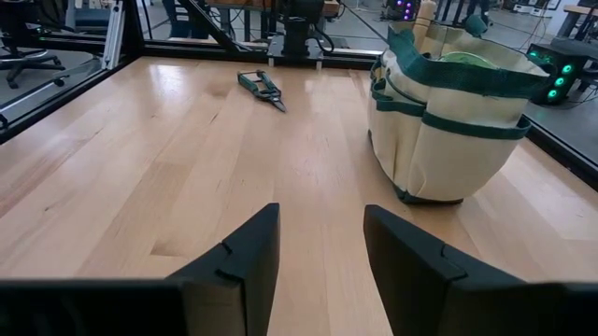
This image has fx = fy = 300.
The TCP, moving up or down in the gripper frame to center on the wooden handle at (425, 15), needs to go 10 cm up.
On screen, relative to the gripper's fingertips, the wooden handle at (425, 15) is higher.
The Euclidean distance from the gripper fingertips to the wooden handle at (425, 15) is 31 cm.
